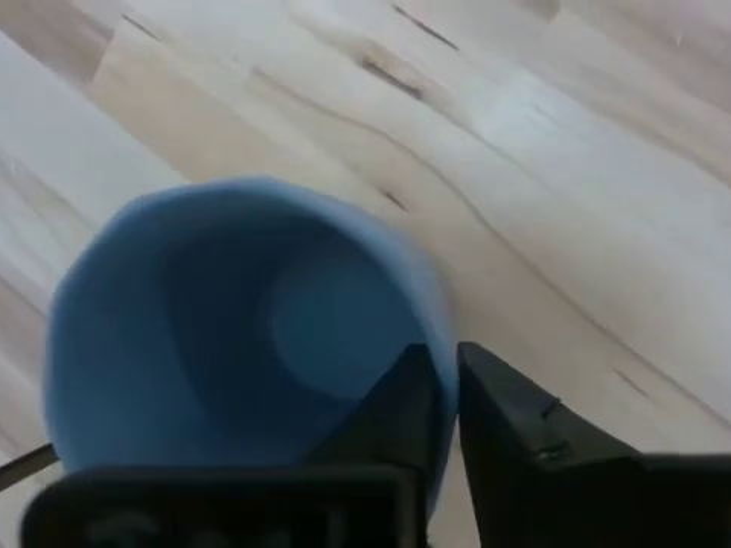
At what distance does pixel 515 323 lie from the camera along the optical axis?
0.176 meters

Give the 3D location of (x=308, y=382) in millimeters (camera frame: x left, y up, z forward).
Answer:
(20, -38, 173)

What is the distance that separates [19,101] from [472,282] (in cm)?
21.8

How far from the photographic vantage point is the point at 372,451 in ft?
0.200

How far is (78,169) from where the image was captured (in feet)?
0.736

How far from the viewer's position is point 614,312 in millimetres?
166

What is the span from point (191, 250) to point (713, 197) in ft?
0.526

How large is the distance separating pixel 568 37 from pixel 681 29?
0.112 ft

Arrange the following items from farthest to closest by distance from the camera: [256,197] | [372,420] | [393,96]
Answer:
[393,96]
[256,197]
[372,420]

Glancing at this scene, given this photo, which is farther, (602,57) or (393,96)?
(393,96)

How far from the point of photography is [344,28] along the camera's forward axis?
18.3 centimetres

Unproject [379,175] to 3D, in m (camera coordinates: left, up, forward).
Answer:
(-0.006, 0.037, 0.185)

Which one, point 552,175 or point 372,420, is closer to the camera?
point 372,420

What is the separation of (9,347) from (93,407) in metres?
0.173

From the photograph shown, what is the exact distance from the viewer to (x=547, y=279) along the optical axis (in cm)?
17.2

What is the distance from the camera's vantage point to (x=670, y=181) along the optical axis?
15.7cm

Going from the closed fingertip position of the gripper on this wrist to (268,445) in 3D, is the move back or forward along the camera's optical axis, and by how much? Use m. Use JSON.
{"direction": "forward", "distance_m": 0.035}

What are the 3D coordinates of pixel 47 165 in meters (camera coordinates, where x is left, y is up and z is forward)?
(0.143, 0.049, 0.229)

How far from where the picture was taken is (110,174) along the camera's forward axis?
0.721ft

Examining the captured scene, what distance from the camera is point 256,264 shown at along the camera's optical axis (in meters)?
0.154

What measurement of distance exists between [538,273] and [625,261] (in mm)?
29

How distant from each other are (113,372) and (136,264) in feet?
0.088

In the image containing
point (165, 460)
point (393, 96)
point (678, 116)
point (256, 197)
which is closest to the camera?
point (256, 197)

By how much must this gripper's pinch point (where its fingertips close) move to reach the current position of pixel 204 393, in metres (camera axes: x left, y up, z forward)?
(0.061, -0.015, 0.034)

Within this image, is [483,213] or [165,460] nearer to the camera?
[165,460]

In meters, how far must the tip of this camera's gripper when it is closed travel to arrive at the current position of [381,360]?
0.067

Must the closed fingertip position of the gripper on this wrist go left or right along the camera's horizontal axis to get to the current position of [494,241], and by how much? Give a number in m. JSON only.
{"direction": "right", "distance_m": 0.031}
